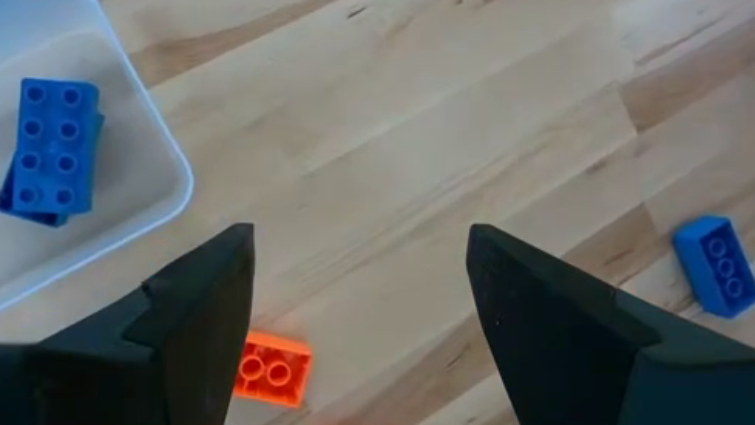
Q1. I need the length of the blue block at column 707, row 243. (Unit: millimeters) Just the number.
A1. 71

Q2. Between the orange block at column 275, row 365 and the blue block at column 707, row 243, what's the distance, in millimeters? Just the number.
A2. 309

